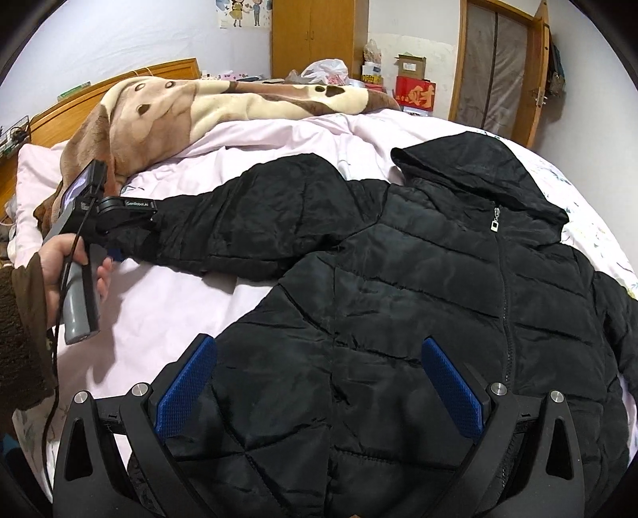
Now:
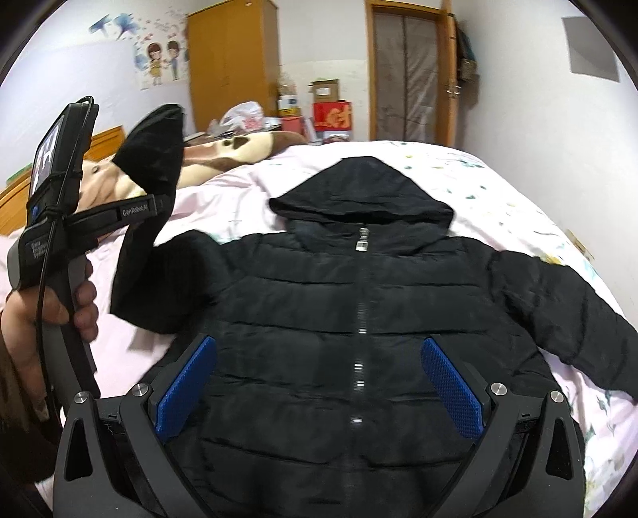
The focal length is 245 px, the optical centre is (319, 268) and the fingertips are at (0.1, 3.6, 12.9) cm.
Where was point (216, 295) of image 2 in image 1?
[344, 238]
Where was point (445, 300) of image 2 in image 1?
[566, 304]
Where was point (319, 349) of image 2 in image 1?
[467, 329]
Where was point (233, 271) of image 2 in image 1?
[362, 215]
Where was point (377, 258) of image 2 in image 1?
[509, 242]
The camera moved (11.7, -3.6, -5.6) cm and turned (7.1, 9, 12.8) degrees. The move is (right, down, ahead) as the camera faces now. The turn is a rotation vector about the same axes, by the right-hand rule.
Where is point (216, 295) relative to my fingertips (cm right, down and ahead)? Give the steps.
Match in image 1: (344, 238)
Lens distortion: too large to triangulate
Depth ≈ 30.3 cm
Right of the camera ≈ -13.6 cm
Down from the camera ≈ 3.5 cm
Offset = (right, down, depth) − fingertips = (-13.6, 3.5, 30.3) − (0.1, 3.6, 12.9) = (-13.7, -0.1, 17.4) cm
Is that point where the fingertips would close? no
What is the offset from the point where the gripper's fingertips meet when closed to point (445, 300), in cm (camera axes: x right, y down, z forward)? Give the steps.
Match in image 1: (566, 304)
Lens distortion: too large to triangulate
Depth ≈ 28.1 cm
Right of the camera ≈ 16.0 cm
Down from the camera ≈ 4.1 cm
Offset = (right, down, depth) − fingertips = (16.0, 4.1, 28.1) − (0.1, 3.6, 12.9) = (15.9, 0.5, 15.2) cm
Is that point where the fingertips would close? no
